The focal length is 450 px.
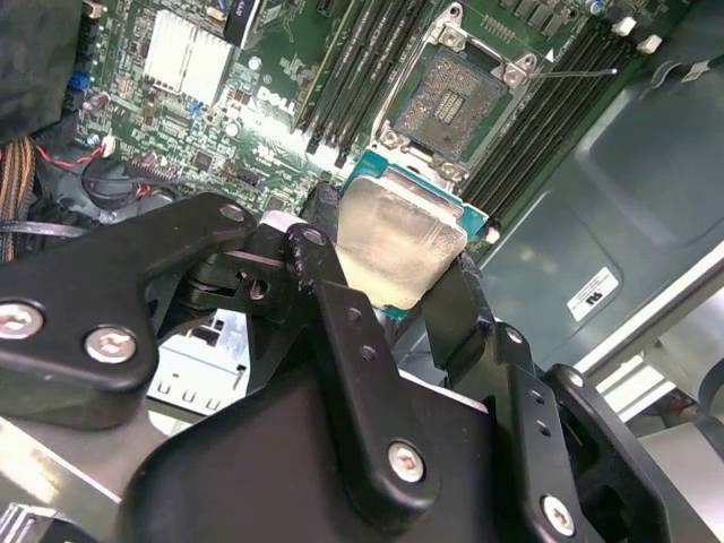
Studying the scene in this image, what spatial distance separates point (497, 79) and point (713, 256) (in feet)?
0.527

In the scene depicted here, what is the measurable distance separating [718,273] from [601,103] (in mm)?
152

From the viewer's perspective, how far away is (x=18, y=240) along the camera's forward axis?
0.262 meters

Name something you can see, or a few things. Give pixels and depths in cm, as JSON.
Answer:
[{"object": "cpu", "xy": [402, 232], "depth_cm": 14.1}]

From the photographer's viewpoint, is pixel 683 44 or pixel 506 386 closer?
pixel 506 386

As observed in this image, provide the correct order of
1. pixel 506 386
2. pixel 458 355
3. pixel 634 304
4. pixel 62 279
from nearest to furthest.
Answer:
pixel 62 279 < pixel 506 386 < pixel 458 355 < pixel 634 304

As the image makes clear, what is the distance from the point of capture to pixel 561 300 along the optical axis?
25.9 cm

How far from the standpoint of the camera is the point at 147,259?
0.077 m

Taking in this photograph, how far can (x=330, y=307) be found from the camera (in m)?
0.085

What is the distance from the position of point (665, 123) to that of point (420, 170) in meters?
0.143

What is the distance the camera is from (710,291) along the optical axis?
0.615ft

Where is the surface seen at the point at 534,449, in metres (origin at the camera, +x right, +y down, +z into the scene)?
(0.030, 0.031, 0.078)

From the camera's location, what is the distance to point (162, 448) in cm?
5.8

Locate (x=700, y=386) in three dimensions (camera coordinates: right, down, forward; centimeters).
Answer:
(26.1, 8.9, 33.9)

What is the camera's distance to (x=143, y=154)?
31.4cm

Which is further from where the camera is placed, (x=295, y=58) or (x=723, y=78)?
(x=295, y=58)

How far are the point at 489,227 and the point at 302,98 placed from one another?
158 millimetres

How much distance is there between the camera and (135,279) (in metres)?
0.072
